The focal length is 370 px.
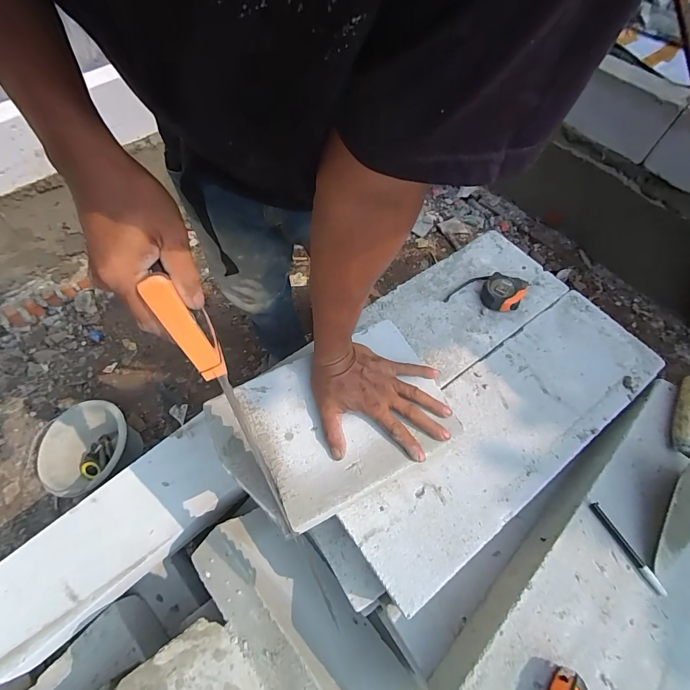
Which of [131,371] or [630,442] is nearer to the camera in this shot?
[630,442]

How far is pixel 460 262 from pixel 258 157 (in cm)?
52.4

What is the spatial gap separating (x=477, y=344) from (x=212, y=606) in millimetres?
839

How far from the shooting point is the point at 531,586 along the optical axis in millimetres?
479

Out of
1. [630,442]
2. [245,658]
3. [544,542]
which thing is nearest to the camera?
[544,542]

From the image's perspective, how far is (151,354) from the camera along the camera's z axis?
132.5 centimetres

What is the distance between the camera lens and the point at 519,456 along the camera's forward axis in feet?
1.830

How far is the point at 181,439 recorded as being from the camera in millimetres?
868

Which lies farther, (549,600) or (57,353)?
(57,353)

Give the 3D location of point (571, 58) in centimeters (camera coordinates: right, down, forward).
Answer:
(10.9, -13.7, 17.7)

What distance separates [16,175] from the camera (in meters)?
1.194

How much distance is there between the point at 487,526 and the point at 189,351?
45.7 centimetres

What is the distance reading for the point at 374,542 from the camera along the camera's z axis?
50.1 cm

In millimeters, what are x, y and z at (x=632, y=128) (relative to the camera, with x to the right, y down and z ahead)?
(940, -709, 1207)

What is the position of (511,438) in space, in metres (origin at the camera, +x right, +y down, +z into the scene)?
(0.257, 0.145, 0.569)

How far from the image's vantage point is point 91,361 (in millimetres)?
1317

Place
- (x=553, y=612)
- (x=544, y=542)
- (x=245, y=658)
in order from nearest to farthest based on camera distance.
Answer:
(x=553, y=612)
(x=544, y=542)
(x=245, y=658)

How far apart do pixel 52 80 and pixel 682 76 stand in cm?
159.3

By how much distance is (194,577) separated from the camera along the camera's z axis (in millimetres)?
906

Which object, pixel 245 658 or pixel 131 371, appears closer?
pixel 245 658

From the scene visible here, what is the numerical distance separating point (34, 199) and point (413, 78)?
1586 millimetres

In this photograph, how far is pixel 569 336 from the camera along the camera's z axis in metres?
0.652

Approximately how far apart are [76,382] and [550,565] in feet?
4.761
